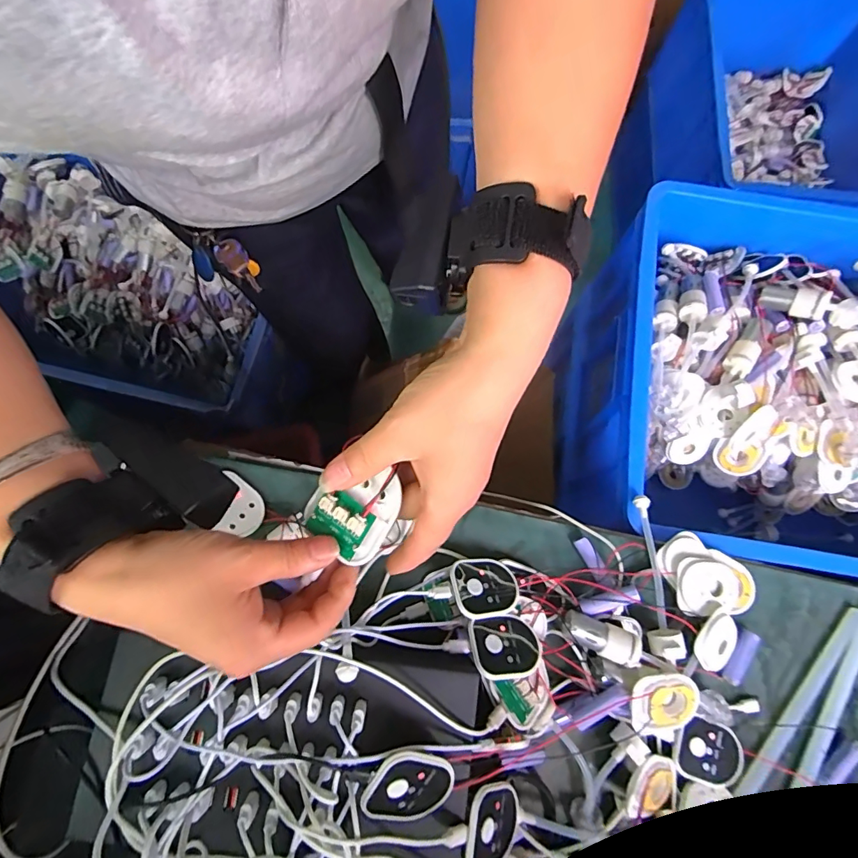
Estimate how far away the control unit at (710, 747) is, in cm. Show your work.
Opposite edges: (680, 744), (744, 762)
Actual size ≈ 5.6 cm
Size in pixels = √((744 − 680)² + (762 − 744)²) = 66 px
Focal length ≈ 460 px
Depth = focal length × actual size / size in pixels = 460 × 5.6 / 66 = 39.0 cm
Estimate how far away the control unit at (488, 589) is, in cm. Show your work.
Opposite edges: (451, 589), (518, 589)
Actual size ≈ 5.6 cm
Size in pixels = 518 − 451 = 67 px
Depth = focal length × actual size / size in pixels = 460 × 5.6 / 67 = 38.4 cm
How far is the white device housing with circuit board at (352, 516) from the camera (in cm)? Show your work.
Opposite edges: (302, 515), (398, 515)
Actual size ≈ 5.3 cm
Size in pixels = 398 − 302 = 96 px
Depth = focal length × actual size / size in pixels = 460 × 5.3 / 96 = 25.4 cm
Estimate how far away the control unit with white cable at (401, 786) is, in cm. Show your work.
Opposite edges: (366, 786), (454, 786)
Actual size ≈ 5.6 cm
Size in pixels = 454 − 366 = 88 px
Depth = focal length × actual size / size in pixels = 460 × 5.6 / 88 = 29.3 cm
